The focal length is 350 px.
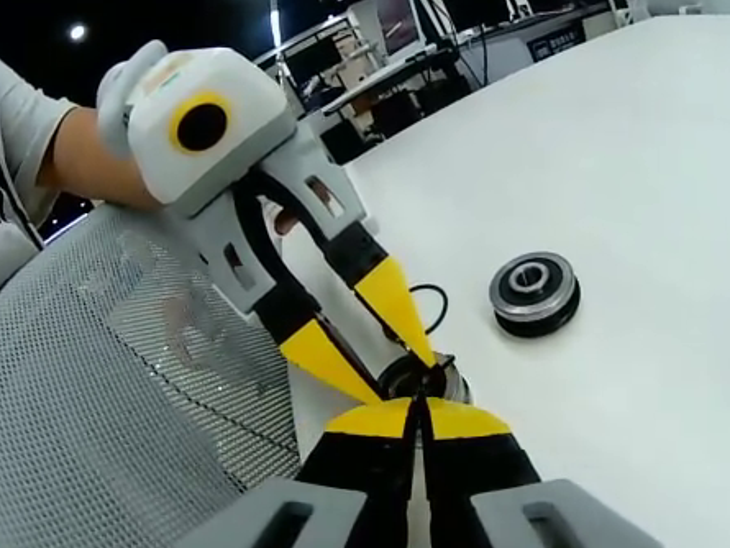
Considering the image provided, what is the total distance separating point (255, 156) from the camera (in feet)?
0.512

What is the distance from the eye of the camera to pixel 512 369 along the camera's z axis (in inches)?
5.47

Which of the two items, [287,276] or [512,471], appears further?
[287,276]

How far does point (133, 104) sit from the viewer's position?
11.4cm

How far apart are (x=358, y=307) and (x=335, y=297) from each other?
33mm

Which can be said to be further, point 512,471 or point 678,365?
point 678,365

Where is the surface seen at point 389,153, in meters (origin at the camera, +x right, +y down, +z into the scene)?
(0.036, -0.184, 0.510)

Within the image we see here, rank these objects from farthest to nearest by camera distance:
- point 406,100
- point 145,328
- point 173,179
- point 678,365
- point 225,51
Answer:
1. point 406,100
2. point 145,328
3. point 173,179
4. point 225,51
5. point 678,365

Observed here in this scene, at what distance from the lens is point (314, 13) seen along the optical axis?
3.725 m

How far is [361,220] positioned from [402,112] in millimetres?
3302

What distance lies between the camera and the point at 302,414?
0.188 metres

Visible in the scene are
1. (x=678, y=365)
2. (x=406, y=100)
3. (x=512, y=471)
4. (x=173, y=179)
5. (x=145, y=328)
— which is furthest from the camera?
(x=406, y=100)

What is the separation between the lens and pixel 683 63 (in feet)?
0.819

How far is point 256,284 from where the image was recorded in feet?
0.491

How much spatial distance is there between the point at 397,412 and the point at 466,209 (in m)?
0.204

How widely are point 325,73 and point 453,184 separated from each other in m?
3.634

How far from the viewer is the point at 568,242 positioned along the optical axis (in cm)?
17.4

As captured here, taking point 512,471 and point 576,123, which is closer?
point 512,471

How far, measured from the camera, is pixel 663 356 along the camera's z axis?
0.096 m

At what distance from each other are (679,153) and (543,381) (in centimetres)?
20.0

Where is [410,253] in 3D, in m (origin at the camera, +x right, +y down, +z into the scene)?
(0.034, -0.015, 0.258)

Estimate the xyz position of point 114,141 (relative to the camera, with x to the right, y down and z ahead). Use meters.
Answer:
(-0.123, -0.057, 0.126)

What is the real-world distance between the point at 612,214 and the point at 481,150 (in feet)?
0.658
